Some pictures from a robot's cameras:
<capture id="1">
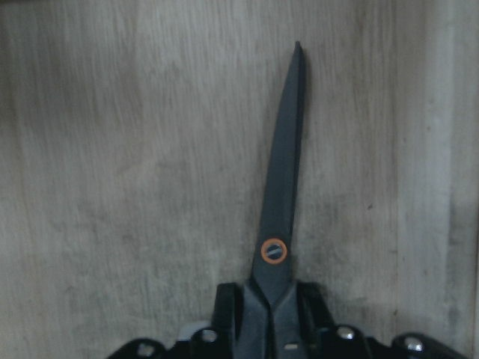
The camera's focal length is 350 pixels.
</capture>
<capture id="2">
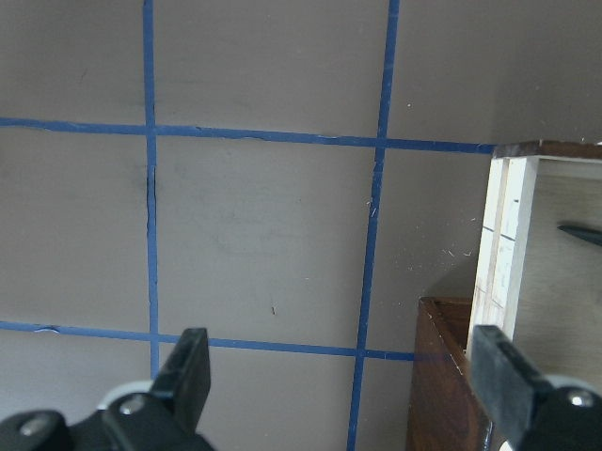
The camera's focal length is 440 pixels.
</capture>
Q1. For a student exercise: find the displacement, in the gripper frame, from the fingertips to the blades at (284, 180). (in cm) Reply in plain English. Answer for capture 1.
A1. Measured from the fingertips in the gripper frame, the blades at (284, 180) lies 0.5cm to the right, 6.0cm up and 1.7cm back.

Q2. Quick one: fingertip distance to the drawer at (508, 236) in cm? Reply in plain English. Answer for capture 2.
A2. From the end effector fingertips to the drawer at (508, 236) it is 19.5cm.

